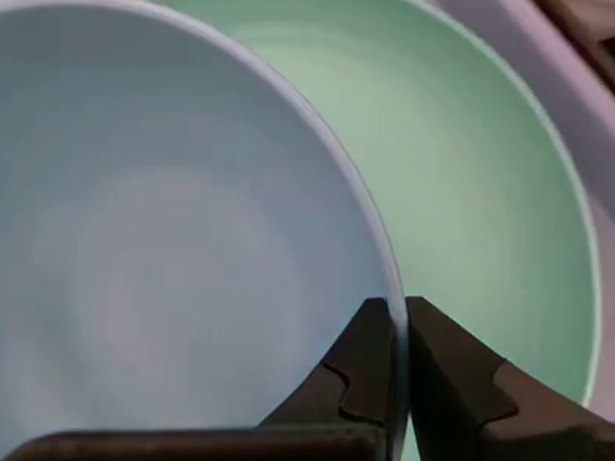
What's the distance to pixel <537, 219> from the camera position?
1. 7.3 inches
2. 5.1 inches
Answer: 1. 7.3 inches
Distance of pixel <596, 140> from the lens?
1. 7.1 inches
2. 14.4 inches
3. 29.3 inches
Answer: 1. 7.1 inches
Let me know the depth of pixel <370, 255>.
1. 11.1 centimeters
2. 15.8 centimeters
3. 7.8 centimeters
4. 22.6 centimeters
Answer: 1. 11.1 centimeters
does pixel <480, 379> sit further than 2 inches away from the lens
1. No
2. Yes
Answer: 2. Yes
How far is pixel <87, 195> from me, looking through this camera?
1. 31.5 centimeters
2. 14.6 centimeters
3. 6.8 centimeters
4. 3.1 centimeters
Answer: 2. 14.6 centimeters
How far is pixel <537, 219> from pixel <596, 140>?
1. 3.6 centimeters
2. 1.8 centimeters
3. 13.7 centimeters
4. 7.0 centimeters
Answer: 1. 3.6 centimeters
